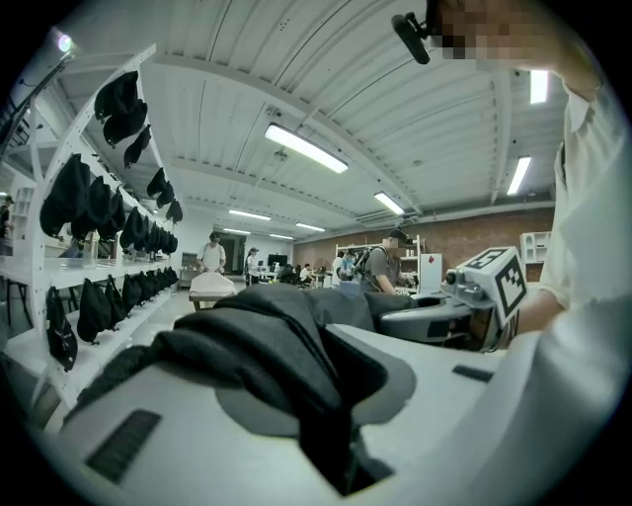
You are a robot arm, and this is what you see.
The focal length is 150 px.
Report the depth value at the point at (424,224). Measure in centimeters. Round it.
About 377 centimeters.
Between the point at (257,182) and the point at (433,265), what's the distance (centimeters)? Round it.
roughly 438 centimeters
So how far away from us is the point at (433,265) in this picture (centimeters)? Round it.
Around 309 centimeters.
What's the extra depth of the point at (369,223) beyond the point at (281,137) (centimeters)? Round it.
313 centimeters, approximately.
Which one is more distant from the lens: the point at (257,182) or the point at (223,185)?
Probably the point at (223,185).
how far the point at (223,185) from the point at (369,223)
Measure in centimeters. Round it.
It's about 428 centimeters.
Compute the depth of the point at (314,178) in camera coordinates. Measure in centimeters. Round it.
It's roughly 289 centimeters from the lens.
